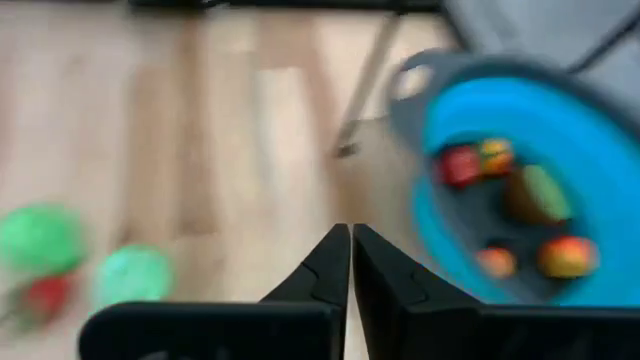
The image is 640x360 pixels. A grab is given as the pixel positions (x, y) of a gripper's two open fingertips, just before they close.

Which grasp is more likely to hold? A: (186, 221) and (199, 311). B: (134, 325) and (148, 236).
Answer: B

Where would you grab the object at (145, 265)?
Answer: [[138, 316], [146, 243]]

